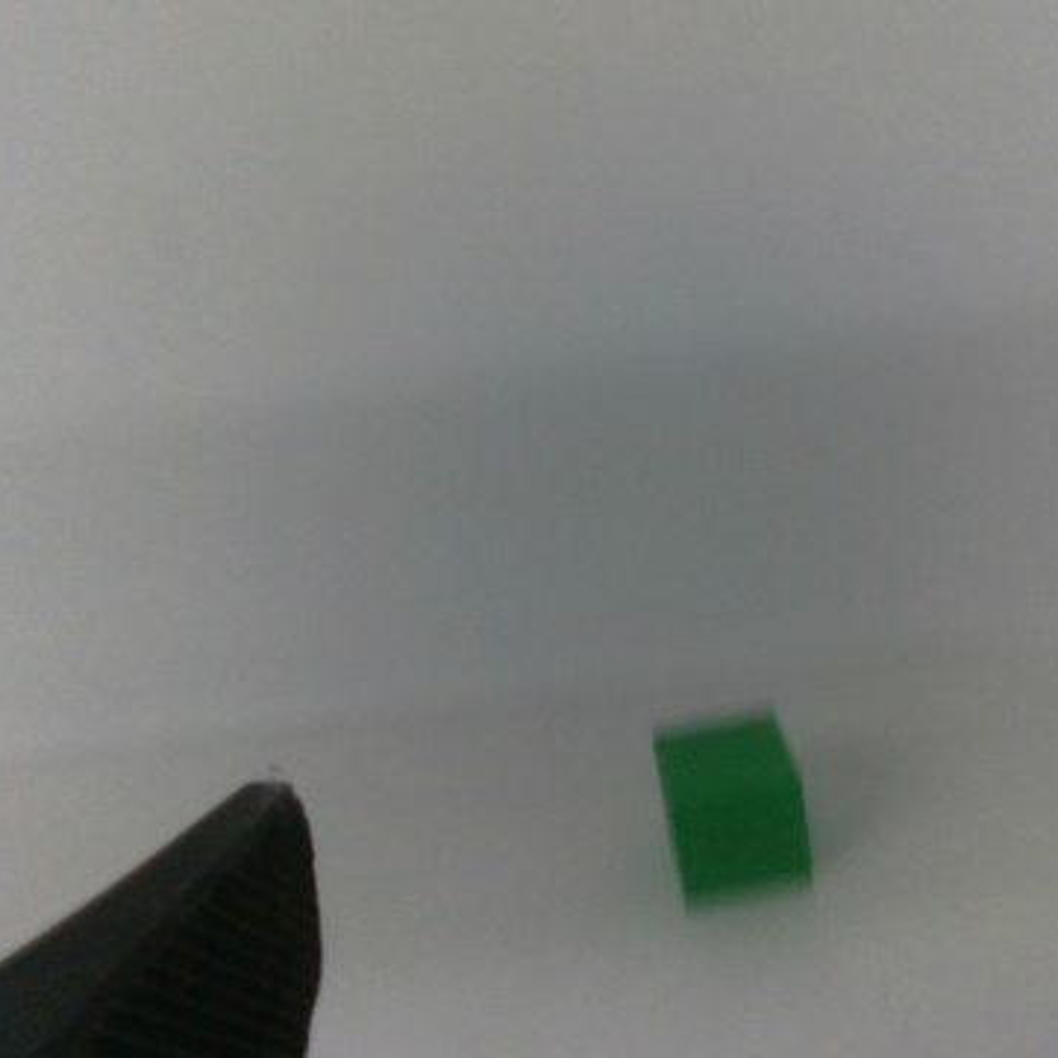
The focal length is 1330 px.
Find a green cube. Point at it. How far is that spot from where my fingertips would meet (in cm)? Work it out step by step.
Where the fingertips would meet: at (724, 880), depth: about 11.9 cm
Green cube: at (733, 806), depth: about 47.5 cm
Ahead = object depth - fingertip depth = 47.5 - 11.9 = 35.6 cm
Right of the fingertips: about 2.3 cm
Down from the fingertips: about 6.9 cm
Total distance = sqrt(ahead^2 + right^2 + down^2) = sqrt(35.6^2 + 2.3^2 + 6.9^2) = 36.3 cm
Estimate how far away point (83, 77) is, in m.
0.526
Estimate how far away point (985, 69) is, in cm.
53.2
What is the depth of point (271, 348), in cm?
57.7
